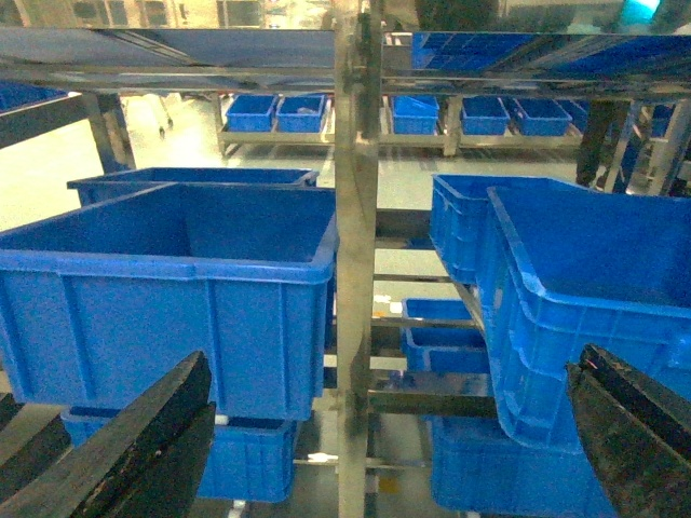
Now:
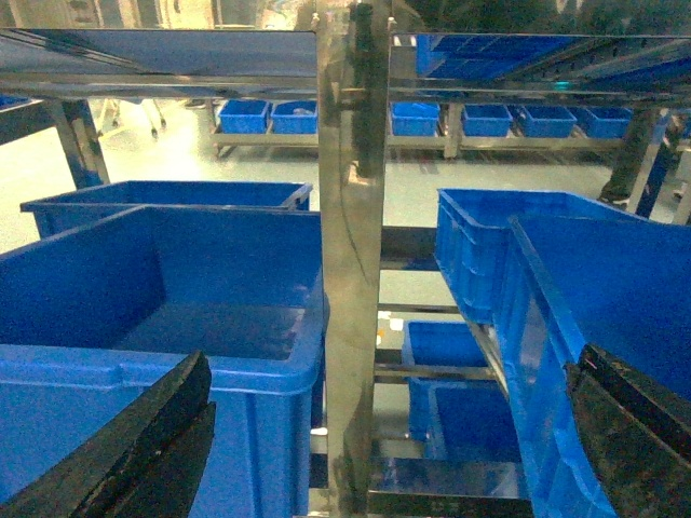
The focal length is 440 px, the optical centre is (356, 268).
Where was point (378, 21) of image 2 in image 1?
[374, 24]
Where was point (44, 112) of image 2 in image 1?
[81, 105]
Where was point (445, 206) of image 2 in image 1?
[438, 189]
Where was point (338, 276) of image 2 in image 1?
[346, 206]
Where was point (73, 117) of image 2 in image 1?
[106, 109]
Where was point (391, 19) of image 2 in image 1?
[383, 23]
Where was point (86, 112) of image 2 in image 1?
[117, 106]
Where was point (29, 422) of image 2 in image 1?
[125, 310]
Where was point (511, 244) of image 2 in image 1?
[489, 211]
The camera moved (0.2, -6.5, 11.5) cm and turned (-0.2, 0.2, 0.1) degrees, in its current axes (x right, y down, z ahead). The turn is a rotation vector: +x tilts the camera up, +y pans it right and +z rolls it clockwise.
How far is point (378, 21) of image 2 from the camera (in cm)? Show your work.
Match in image 1: (374, 24)
Lens distortion: small
Without the rotation = (374, 24) rotated by (0.2, -0.2, -0.1) degrees = (372, 22)
Disparity in x = 372 − 378 = -6 px, too small to triangulate
Depth by eye ≈ 20.7 cm
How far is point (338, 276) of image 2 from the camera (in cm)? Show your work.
Match in image 1: (346, 206)
Lens distortion: small
Without the rotation = (346, 206) rotated by (0.2, -0.2, -0.1) degrees = (344, 204)
Disparity in y = 204 − 276 = -72 px
Pixels from centre = 204 − 268 = -64 px
Depth = (focal length × move down − pixels from centre × move ahead) ÷ disparity = (440 × (-6.5) − (-64) × 11.5) ÷ (-72) = (-2860 − (-736)) ÷ (-72) = -2124 ÷ (-72) = 29.5 cm
